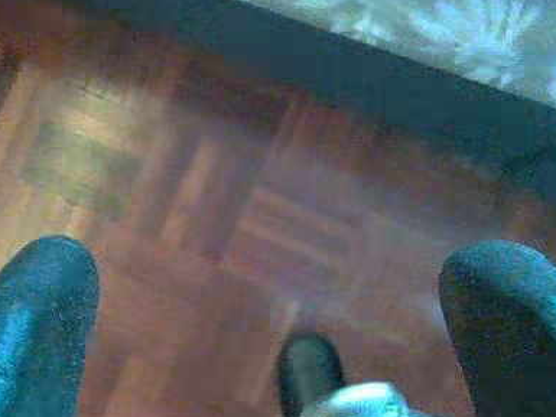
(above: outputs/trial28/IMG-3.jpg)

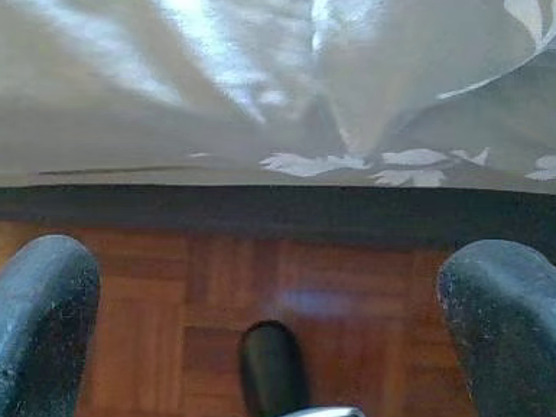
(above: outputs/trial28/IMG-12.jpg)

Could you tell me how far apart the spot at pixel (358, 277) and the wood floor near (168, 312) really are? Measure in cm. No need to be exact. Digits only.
24
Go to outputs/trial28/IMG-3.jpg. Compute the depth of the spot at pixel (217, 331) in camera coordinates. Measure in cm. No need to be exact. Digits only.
66
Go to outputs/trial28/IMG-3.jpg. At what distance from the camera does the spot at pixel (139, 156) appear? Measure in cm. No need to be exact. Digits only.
67
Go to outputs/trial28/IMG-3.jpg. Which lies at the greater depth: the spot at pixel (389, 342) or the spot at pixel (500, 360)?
spot at pixel (389, 342)
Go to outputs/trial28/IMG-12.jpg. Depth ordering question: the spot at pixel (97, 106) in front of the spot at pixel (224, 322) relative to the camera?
yes
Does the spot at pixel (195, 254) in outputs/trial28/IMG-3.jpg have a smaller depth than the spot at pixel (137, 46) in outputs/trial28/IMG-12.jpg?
no
